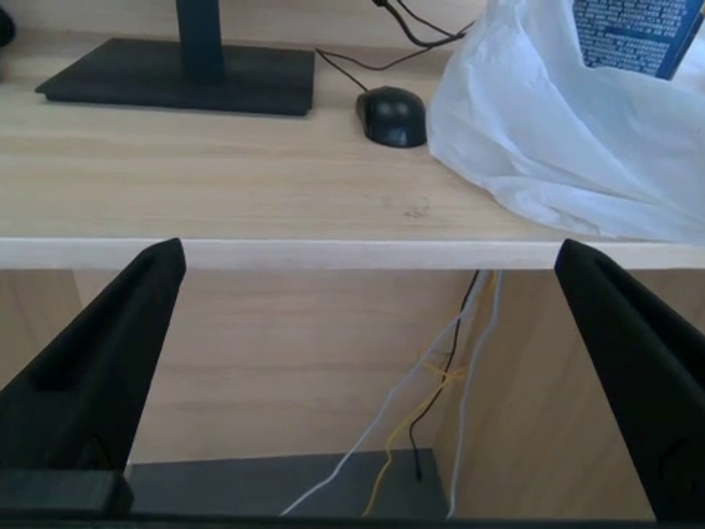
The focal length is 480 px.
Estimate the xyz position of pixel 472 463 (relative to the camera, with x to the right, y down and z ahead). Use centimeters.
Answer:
(24.3, 40.9, 98.4)

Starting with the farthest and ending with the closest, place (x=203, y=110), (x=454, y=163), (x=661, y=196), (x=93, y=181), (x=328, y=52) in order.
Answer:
1. (x=328, y=52)
2. (x=203, y=110)
3. (x=454, y=163)
4. (x=93, y=181)
5. (x=661, y=196)

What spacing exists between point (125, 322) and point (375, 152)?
297 millimetres

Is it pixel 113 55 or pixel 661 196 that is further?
pixel 113 55

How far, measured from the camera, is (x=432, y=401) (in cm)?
108.4

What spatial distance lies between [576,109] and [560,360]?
0.513 metres

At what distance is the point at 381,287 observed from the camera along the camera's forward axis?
2.906 ft

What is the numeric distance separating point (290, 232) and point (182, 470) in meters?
1.033

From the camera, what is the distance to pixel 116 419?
0.288 feet

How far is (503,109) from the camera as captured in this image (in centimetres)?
30.5

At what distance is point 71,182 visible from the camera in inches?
11.22

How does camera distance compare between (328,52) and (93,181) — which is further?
(328,52)

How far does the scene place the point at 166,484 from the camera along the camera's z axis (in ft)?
3.493

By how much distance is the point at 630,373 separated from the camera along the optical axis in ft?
0.328

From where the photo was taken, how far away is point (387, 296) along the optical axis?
35.42 inches

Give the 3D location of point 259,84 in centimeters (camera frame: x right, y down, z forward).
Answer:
(-8.9, -16.8, 44.8)

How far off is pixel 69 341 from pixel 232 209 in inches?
7.68

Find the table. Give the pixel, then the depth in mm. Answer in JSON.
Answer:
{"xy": [163, 175], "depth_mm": 304}
